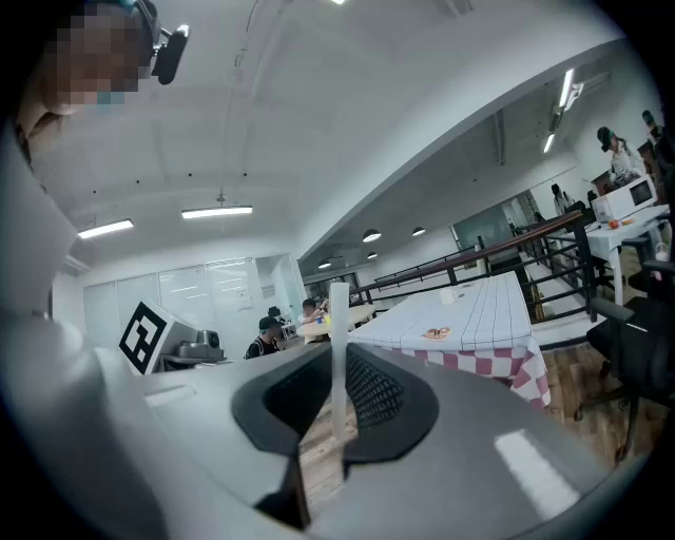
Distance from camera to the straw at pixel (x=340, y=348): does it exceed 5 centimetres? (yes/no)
Yes.
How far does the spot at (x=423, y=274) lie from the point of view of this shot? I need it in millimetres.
The spot at (x=423, y=274) sits about 1634 millimetres away.
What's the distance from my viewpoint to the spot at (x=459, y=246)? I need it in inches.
I'd estimate 213.5 inches.
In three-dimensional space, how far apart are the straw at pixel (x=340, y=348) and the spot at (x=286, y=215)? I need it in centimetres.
approx 456.2 centimetres
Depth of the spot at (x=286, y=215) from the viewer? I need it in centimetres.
415.7 centimetres.
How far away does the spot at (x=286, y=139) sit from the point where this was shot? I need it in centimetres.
Estimated at 222.9 centimetres.
